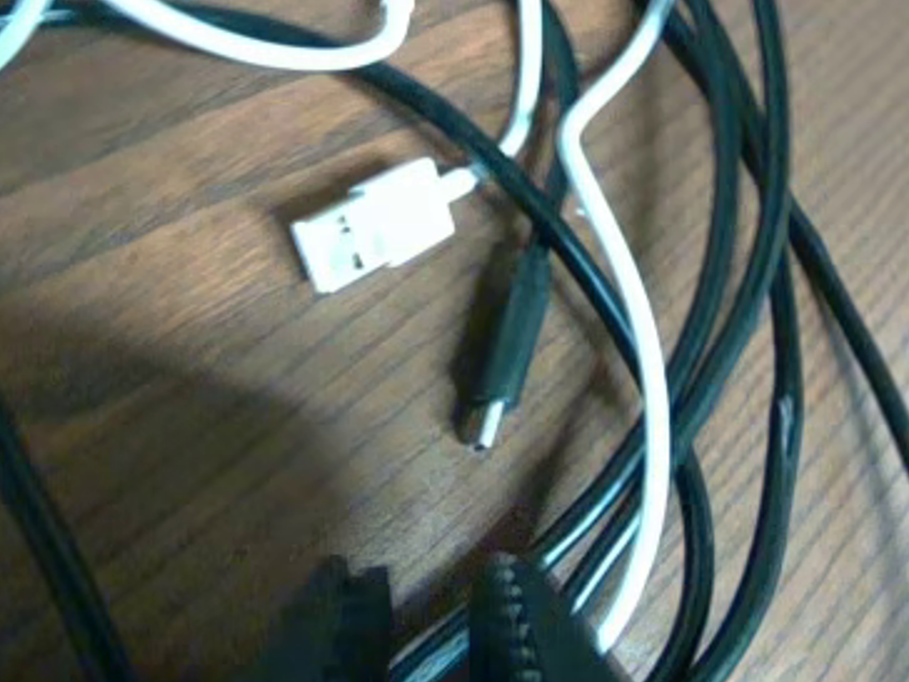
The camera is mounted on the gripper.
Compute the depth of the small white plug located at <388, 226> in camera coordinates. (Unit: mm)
About 137 millimetres from the camera.
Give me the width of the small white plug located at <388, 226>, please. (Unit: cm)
Roughly 1.5 centimetres.
